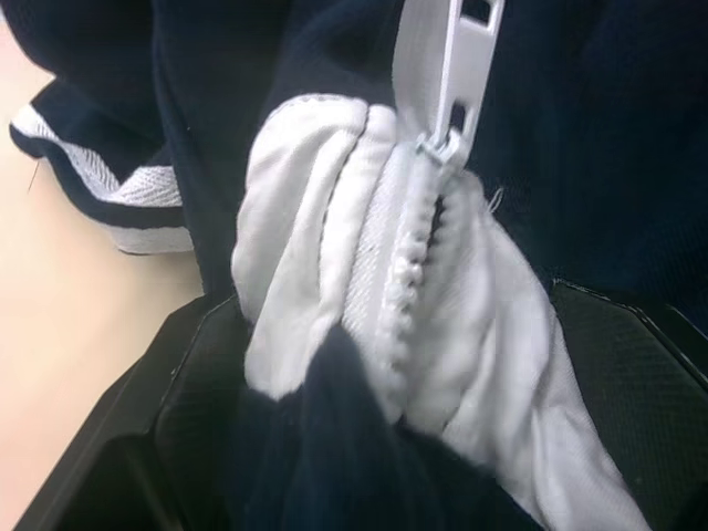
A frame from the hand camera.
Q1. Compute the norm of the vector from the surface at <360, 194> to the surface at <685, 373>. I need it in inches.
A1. 2.1 inches

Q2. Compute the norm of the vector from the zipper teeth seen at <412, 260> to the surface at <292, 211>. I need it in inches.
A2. 0.8 inches

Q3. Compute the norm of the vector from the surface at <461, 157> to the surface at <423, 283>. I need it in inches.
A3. 0.9 inches

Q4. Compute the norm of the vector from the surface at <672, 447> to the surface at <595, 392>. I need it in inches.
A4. 0.7 inches

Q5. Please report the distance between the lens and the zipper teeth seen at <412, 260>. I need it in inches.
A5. 2.6 inches

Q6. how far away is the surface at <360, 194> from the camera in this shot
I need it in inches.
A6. 2.6 inches

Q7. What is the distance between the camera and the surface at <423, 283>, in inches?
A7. 2.7 inches

